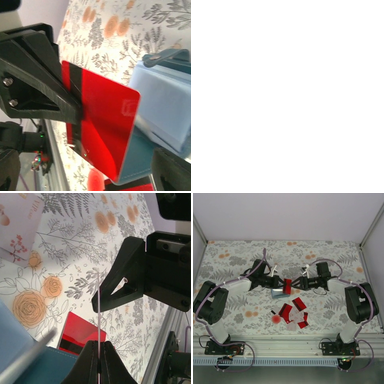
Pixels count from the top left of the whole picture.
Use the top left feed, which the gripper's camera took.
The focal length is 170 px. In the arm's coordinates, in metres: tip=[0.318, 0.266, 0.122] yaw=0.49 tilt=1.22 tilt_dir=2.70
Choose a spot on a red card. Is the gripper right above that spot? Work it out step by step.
Red card: at (101, 119)
Where the gripper would land: (119, 159)
Error right in the picture ≈ 0.005 m, after correcting for the viewing angle (in raw pixels, the point is left of the landing spot)
Error up in the picture ≈ 0.021 m
Picture right, in the arm's axes = (cos(yaw), sin(yaw)) = (cos(0.49), sin(0.49)) = (0.882, 0.471)
Picture up, in the arm's axes = (-sin(yaw), cos(yaw)) = (-0.471, 0.882)
Move = error right · picture right + error up · picture up = 0.005 · (0.882, 0.471) + 0.021 · (-0.471, 0.882) = (-0.005, 0.021) m
Goal = tip + move = (0.318, 0.266) + (-0.005, 0.021) = (0.313, 0.287) m
Length of the move = √((-0.005)² + 0.021²) = 0.022 m
Lined up (within 0.02 m)? 0.022 ≥ 0.02, so no
